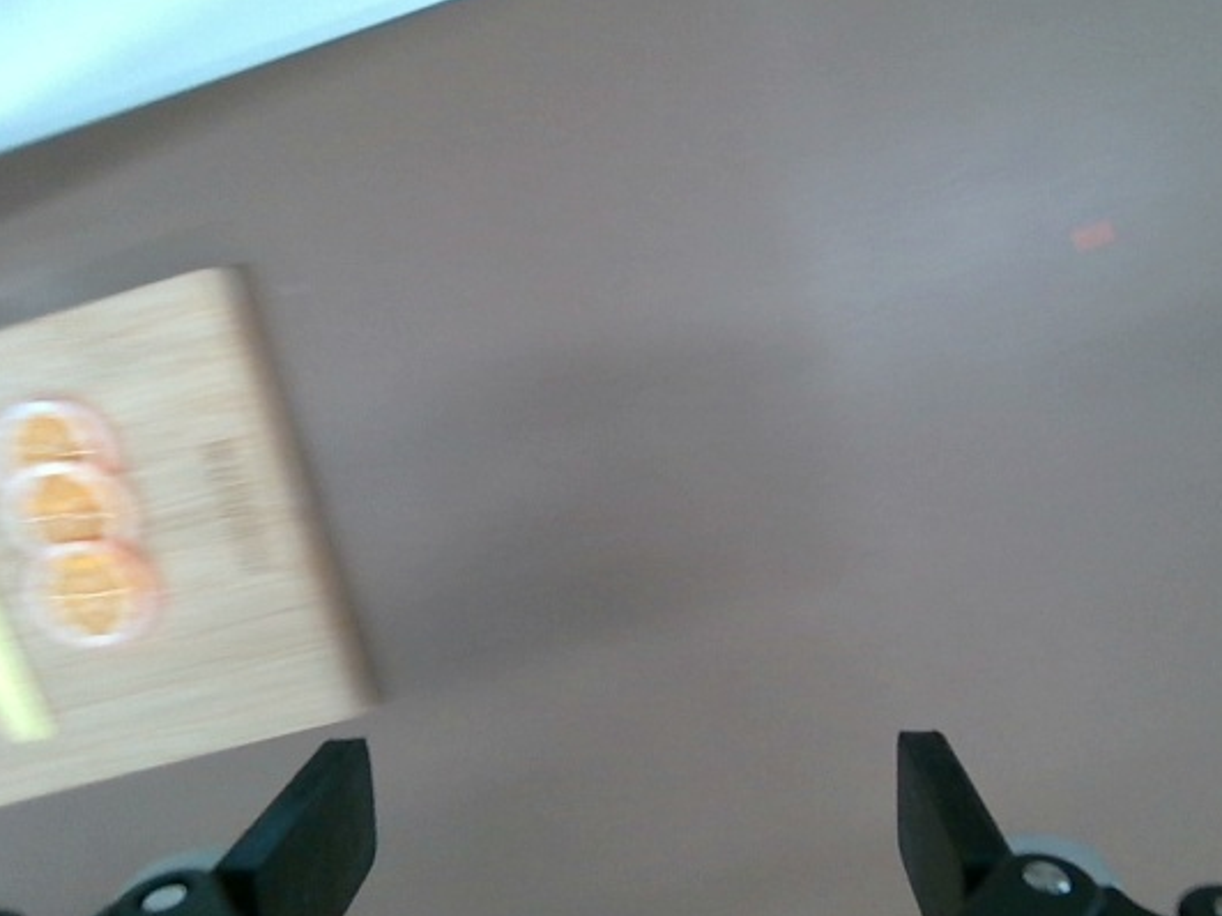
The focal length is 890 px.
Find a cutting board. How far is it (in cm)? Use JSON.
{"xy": [242, 657], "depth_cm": 46.7}
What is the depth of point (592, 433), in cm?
45.1
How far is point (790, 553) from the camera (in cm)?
45.0
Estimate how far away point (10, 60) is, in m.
0.455
